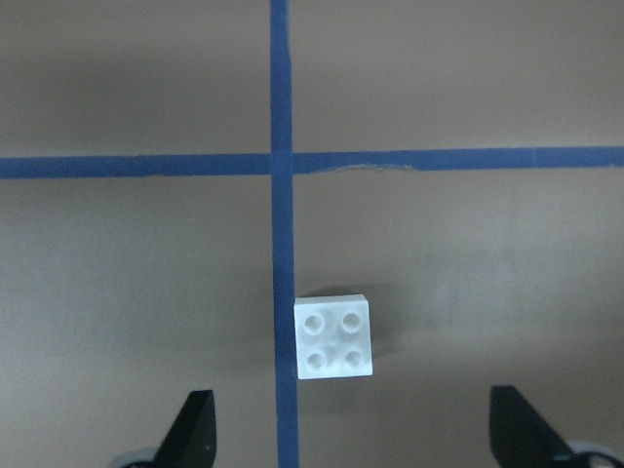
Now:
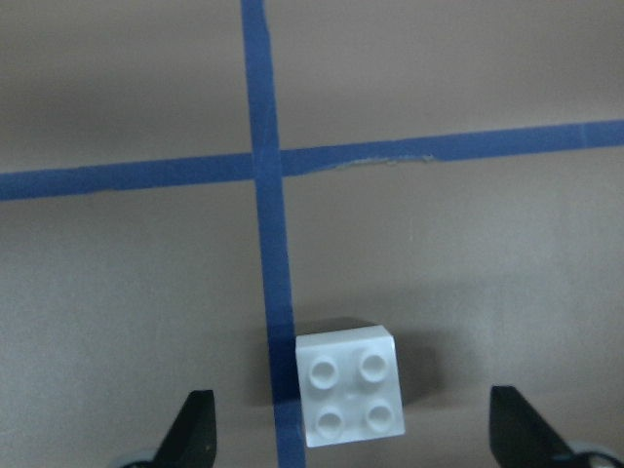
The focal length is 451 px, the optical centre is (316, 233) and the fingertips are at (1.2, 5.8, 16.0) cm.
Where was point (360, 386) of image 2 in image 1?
[340, 336]
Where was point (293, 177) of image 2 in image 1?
[301, 175]
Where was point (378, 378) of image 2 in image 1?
[354, 331]
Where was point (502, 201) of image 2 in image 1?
[464, 205]
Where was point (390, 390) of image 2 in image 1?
[363, 340]
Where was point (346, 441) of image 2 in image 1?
[328, 376]
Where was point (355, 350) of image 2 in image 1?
[338, 309]
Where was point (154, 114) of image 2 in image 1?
[196, 116]
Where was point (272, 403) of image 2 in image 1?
[274, 344]
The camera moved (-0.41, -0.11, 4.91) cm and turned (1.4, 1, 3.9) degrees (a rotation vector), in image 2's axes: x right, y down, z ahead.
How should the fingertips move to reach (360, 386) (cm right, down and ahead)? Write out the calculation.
Same point in image 1: (340, 336)
Lens distortion: small
Corrected for the turn = (340, 336) rotated by (-1.4, -1, -3.9) degrees = (340, 346)
Disparity in y = 346 - 386 = -40 px
Pixels from centre = 346 - 233 = 113 px
Depth = (focal length · move down - pixels from centre · move ahead) / disparity = (451 · (-0.11) - 113 · 4.91) / (-40) = (-49.61 - 554.83) / (-40) = -604.44 / (-40) = 15.1 cm
Right of the camera = (x - centre x) · depth / focal length = (360 - 316) · 15.1 / 451 = 1.5 cm
Down from the camera = (y - centre y) · depth / focal length = (386 - 233) · 15.1 / 451 = 5.1 cm
From the fingertips = (right, down, depth) - fingertips = (1.5, 5.1, 15.1) - (1.2, 5.8, 16.0) = (0.3, -0.7, -0.9) cm
Would closing now pinch that exact spot? yes
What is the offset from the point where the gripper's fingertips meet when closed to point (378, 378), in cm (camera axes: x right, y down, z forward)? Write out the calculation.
Same point in image 1: (354, 331)
Lens distortion: small
Corrected for the turn = (354, 331) rotated by (-1.4, -1, -3.9) degrees = (353, 340)
Disparity in y = 340 - 378 = -38 px
Pixels from centre = 340 - 233 = 107 px
Depth = (focal length · move down - pixels from centre · move ahead) / disparity = (451 · (-0.11) - 107 · 4.91) / (-38) = (-49.61 - 525.37) / (-38) = -574.98 / (-38) = 15.1 cm
Right of the camera = (x - centre x) · depth / focal length = (378 - 316) · 15.1 / 451 = 2.1 cm
Down from the camera = (y - centre y) · depth / focal length = (378 - 233) · 15.1 / 451 = 4.9 cm
From the fingertips = (right, down, depth) - fingertips = (2.1, 4.9, 15.1) - (1.2, 5.8, 16.0) = (0.9, -0.9, -0.9) cm
Would closing now pinch that exact spot? maybe
